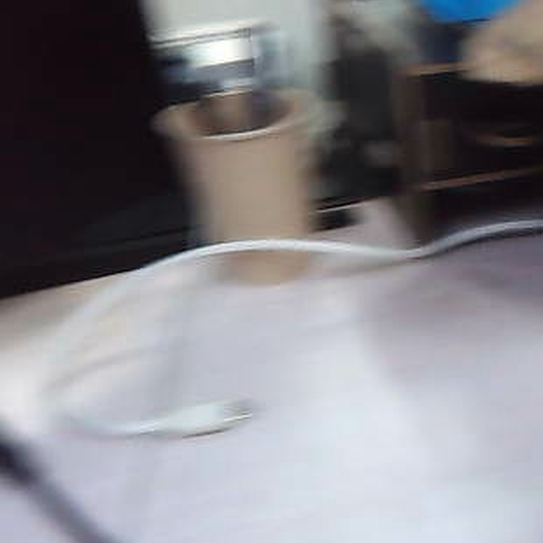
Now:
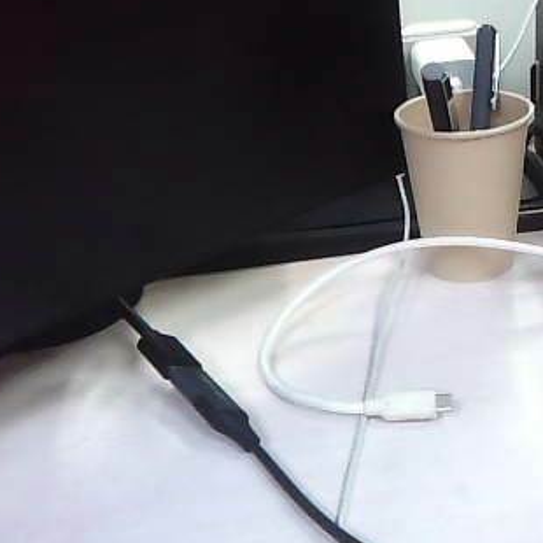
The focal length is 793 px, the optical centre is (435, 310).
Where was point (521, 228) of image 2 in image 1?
[320, 227]
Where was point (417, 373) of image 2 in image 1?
[213, 384]
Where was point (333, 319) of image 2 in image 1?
[126, 337]
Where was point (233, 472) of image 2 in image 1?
[13, 508]
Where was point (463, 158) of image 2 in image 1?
[241, 161]
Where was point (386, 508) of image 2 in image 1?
[178, 526]
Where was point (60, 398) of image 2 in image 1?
out of view
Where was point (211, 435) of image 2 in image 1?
out of view
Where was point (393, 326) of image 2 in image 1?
[190, 338]
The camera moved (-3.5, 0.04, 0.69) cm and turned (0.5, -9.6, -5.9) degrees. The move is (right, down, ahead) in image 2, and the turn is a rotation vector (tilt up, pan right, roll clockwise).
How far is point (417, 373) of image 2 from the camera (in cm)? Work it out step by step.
Match in image 1: (213, 384)
Lens distortion: small
Without the rotation = (213, 384) rotated by (-0.5, 9.6, 5.9) degrees = (344, 373)
Parallax in x = 344 − 417 = -73 px
Pixels from centre = 344 − 435 = -91 px
Depth = (focal length × move right − pixels from centre × move ahead) / parallax = (793 × (-3.5) − (-91) × 0.69) / (-73) = (-2775.5 − (-62.79)) / (-73) = -2712.71 / (-73) = 37.2 cm
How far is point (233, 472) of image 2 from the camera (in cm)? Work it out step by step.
Match in image 1: (13, 508)
Lens distortion: small
Without the rotation = (13, 508) rotated by (-0.5, 9.6, 5.9) degrees = (153, 466)
Parallax in x = 153 − 233 = -80 px
Pixels from centre = 153 − 435 = -282 px
Depth = (focal length × move right − pixels from centre × move ahead) / parallax = (793 × (-3.5) − (-282) × 0.69) / (-80) = (-2775.5 − (-194.58)) / (-80) = -2580.92 / (-80) = 32.3 cm
